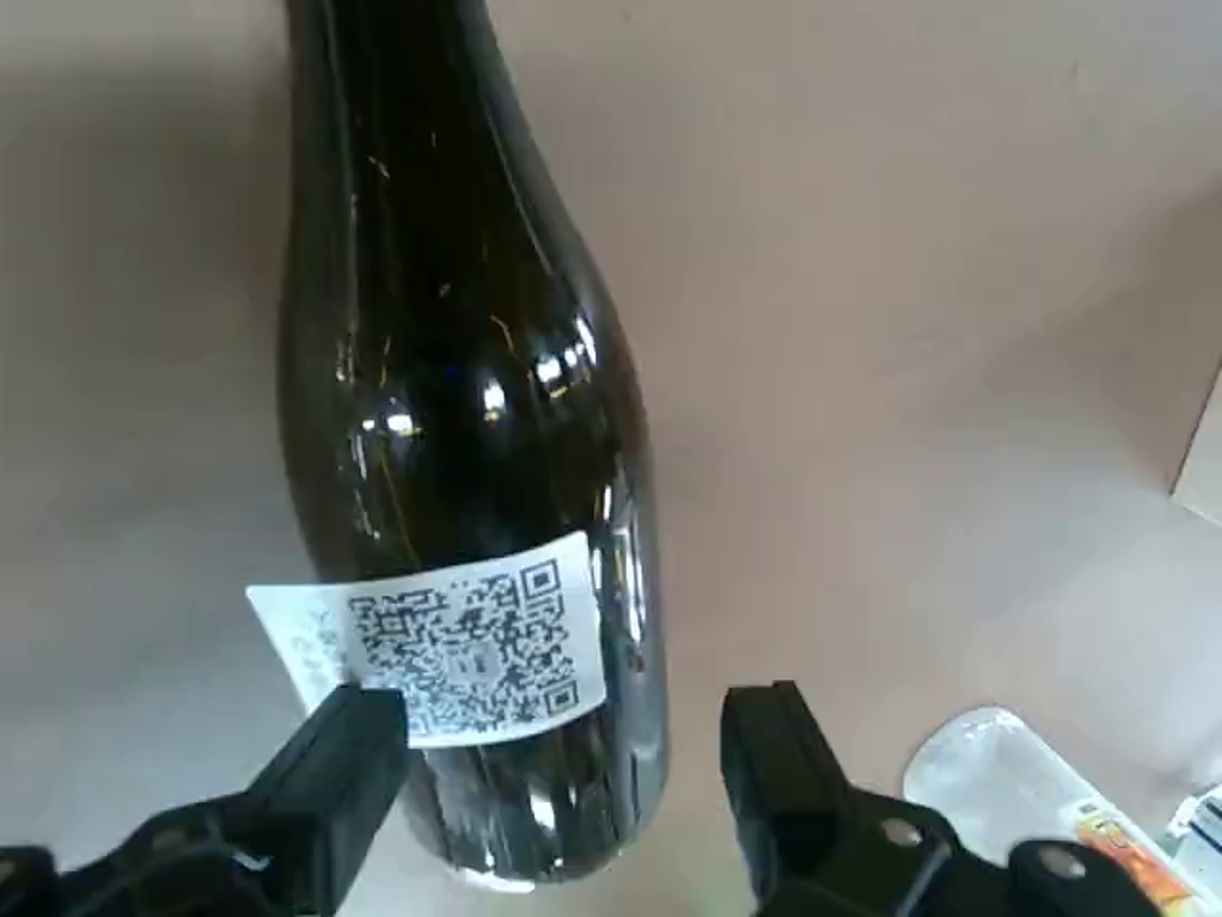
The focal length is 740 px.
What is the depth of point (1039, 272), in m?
0.290
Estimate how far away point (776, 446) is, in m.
0.277
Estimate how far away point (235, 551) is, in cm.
21.1
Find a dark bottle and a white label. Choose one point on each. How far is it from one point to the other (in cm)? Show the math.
Dark bottle: at (461, 438), depth ≈ 14.5 cm
White label: at (443, 644), depth ≈ 15.3 cm
Difference across the image ≈ 4.3 cm
Depth difference = 15.3 − 14.5 = 0.8 cm
Distance = √(difference across the image² + depth difference²) = √(4.3² + 0.8²) = 4.4 cm
